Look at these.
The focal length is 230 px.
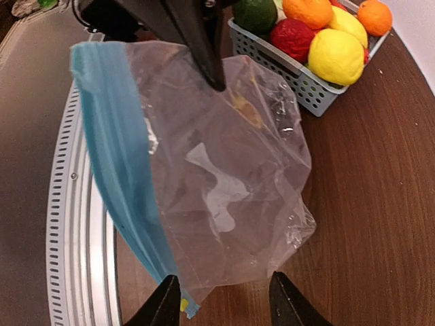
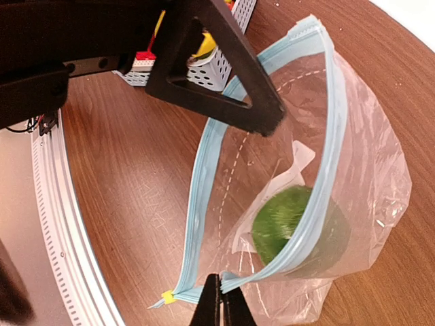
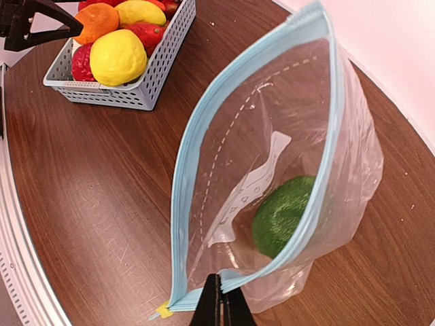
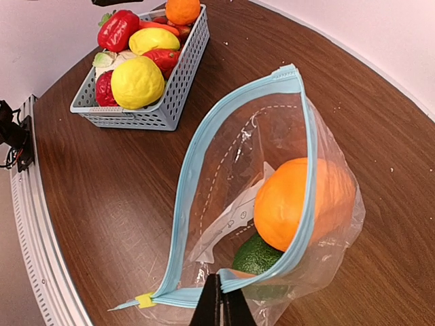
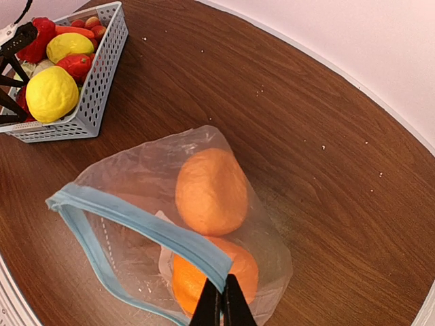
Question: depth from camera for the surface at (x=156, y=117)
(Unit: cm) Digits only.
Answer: 36

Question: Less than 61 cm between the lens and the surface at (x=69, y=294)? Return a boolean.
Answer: True

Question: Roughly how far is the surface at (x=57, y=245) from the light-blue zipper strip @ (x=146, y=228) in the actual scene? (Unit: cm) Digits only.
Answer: 33

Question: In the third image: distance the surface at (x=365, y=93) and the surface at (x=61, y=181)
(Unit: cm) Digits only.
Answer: 57

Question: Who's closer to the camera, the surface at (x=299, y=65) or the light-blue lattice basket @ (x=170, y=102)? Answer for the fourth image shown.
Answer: light-blue lattice basket @ (x=170, y=102)

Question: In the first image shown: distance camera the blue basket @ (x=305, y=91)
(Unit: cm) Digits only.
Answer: 32

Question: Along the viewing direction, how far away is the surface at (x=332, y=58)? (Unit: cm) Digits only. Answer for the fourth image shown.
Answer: 40

